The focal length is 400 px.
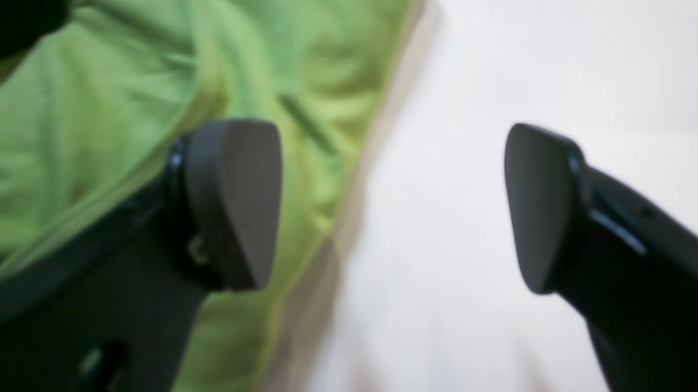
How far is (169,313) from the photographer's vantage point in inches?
3.03

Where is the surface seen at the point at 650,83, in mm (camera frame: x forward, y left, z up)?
(193, -158, 59)

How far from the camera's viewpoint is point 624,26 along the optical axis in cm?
19.6

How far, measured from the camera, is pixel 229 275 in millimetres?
86

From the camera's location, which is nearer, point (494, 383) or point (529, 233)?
point (529, 233)

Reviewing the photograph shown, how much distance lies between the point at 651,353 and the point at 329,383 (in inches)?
6.05

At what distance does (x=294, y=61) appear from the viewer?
169 mm

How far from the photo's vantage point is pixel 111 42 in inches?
7.69

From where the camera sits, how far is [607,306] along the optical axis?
0.218 ft

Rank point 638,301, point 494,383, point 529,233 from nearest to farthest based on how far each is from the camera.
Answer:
point 638,301
point 529,233
point 494,383

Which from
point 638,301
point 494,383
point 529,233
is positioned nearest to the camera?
point 638,301

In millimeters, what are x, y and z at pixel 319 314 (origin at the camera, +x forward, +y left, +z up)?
(190, 13, -55)

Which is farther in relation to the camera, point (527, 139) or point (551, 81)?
point (551, 81)

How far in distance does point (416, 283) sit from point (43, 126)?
0.178 meters

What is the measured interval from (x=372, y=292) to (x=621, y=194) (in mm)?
136

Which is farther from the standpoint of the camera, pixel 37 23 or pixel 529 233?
pixel 37 23

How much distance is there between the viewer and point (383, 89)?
181 millimetres

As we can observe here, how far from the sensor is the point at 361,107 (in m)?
0.177

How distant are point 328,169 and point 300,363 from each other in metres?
0.090

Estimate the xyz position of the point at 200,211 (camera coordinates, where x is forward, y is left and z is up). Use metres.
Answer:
(0.076, 0.027, -0.003)

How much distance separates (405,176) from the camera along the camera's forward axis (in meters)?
0.194

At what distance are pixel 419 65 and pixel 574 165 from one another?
5.57 inches

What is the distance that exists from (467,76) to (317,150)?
88mm
